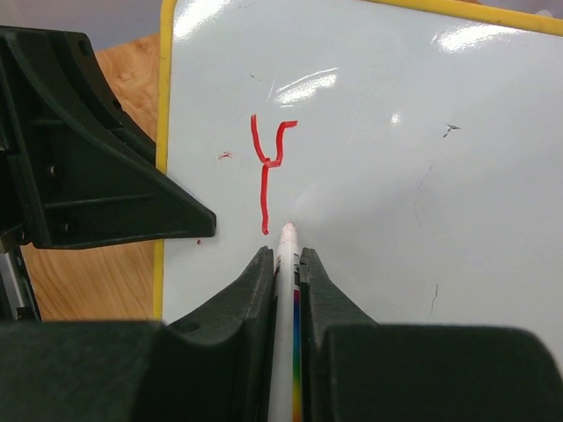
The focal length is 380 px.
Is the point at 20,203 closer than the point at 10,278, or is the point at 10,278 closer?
the point at 20,203

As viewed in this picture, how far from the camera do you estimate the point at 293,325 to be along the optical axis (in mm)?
113

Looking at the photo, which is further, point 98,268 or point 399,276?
point 98,268

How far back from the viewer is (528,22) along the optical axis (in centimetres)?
14.6

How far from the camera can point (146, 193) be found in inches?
7.62

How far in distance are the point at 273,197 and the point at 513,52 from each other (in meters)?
0.125

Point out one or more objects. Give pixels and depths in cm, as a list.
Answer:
- white marker (287, 264): 13.9 cm

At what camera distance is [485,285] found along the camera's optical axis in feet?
0.618

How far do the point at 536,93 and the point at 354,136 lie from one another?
79 millimetres

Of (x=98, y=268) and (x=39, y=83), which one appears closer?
(x=39, y=83)

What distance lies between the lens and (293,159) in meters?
0.184

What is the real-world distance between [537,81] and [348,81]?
0.262 feet

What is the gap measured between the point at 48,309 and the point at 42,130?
22.5cm

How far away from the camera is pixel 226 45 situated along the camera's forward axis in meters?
0.170

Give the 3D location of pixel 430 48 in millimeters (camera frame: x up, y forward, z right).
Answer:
(69, 156, 63)

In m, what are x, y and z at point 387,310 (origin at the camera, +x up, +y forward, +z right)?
(-0.055, 0.205, 0.058)

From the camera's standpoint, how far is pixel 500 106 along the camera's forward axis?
15.8cm

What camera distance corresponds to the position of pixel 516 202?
0.561ft
